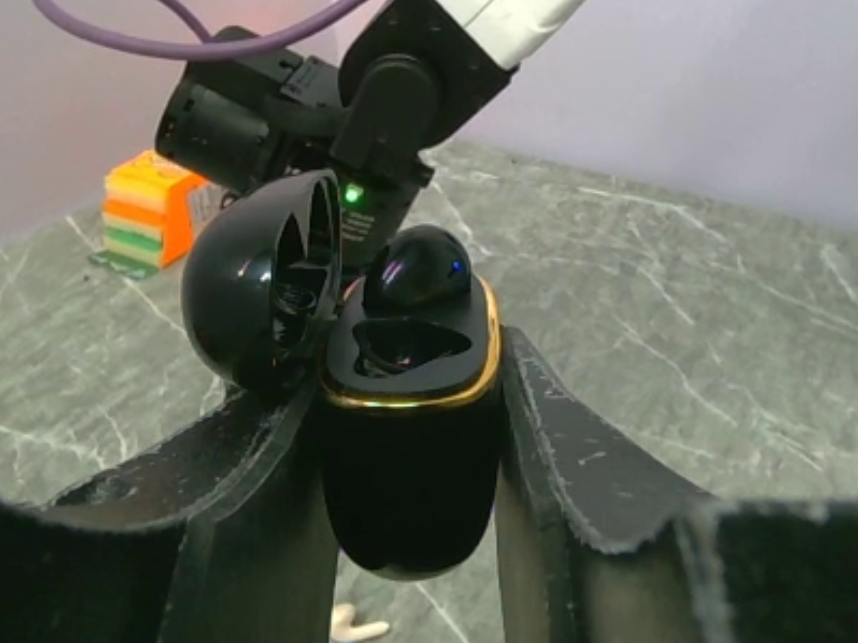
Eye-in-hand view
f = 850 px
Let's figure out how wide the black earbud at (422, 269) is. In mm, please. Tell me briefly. About 17mm.
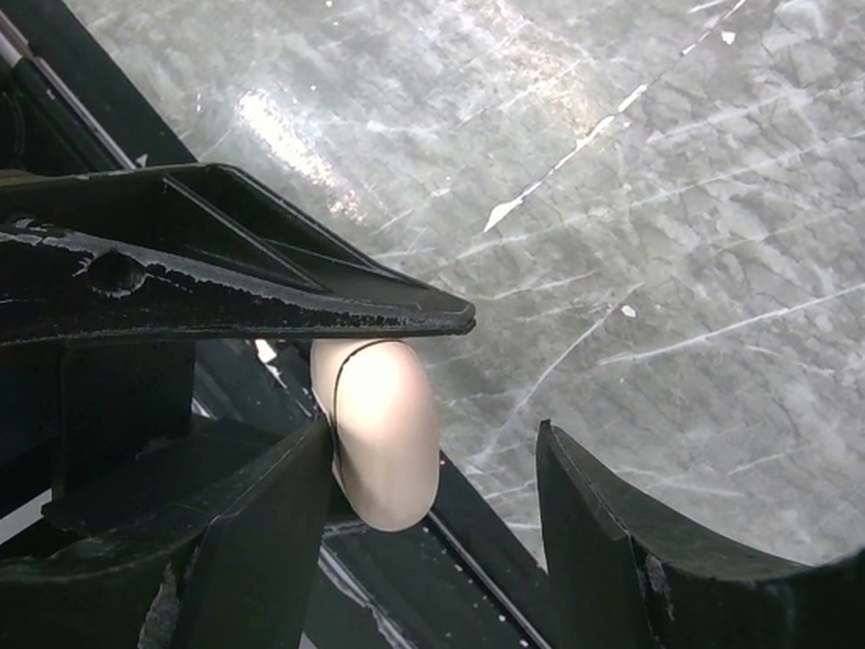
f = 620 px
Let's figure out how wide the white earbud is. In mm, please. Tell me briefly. About 24mm.
